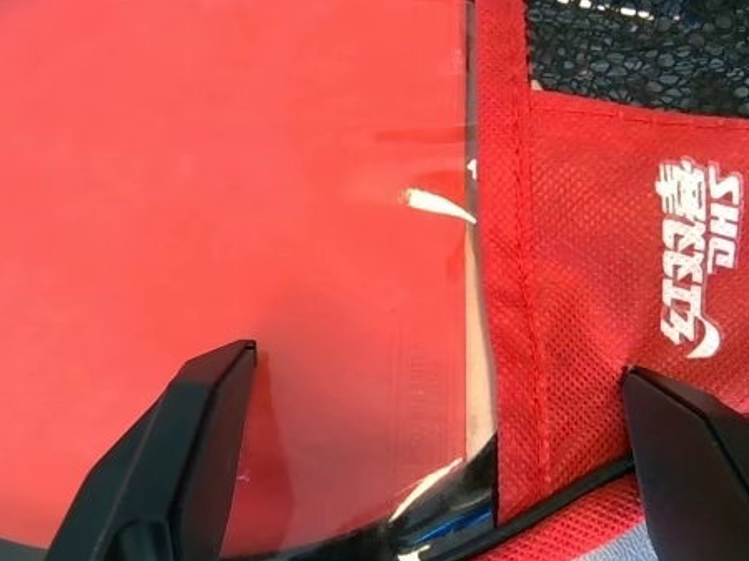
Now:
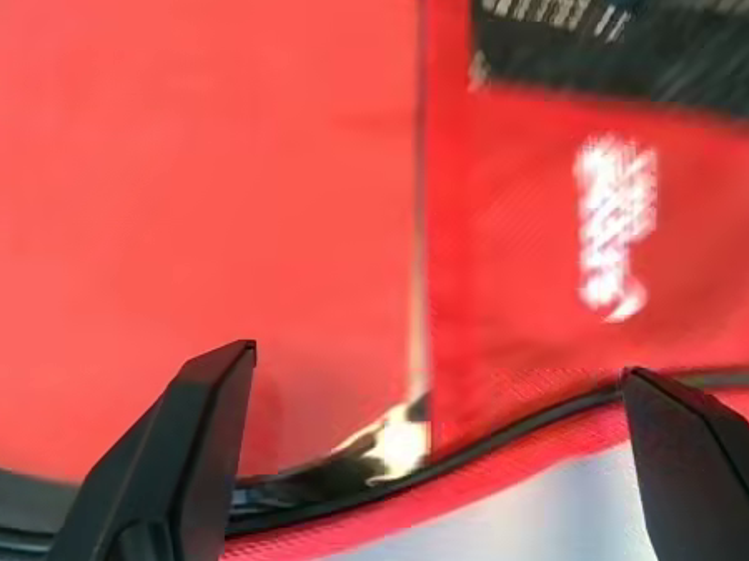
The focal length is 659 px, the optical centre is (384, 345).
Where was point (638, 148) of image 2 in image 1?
[719, 172]
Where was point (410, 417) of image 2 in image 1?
[465, 480]
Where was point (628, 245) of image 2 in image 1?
[708, 279]
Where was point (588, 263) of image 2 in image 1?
[665, 296]
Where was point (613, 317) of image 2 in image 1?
[695, 357]
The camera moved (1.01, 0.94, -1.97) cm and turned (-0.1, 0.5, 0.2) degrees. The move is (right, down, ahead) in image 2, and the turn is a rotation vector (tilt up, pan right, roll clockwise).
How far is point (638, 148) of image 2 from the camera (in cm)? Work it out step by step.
In image 1: (719, 172)
Lens distortion: small
Corrected for the turn = (719, 172) rotated by (0.1, -0.5, -0.2) degrees = (711, 170)
Parallax in x = 711 - 638 = 73 px
Pixels from centre = 711 - 384 = 327 px
Depth = (focal length * move right - pixels from centre * move ahead) / parallax = (659 * 1.01 - 327 * (-1.97)) / 73 = (665.59 - (-644.19)) / 73 = 1309.78 / 73 = 17.9 cm
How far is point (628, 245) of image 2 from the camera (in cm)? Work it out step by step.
In image 1: (708, 279)
Lens distortion: small
Corrected for the turn = (708, 279) rotated by (0.1, -0.5, -0.2) degrees = (701, 277)
Parallax in x = 701 - 628 = 73 px
Pixels from centre = 701 - 384 = 317 px
Depth = (focal length * move right - pixels from centre * move ahead) / parallax = (659 * 1.01 - 317 * (-1.97)) / 73 = (665.59 - (-624.49)) / 73 = 1290.08 / 73 = 17.7 cm
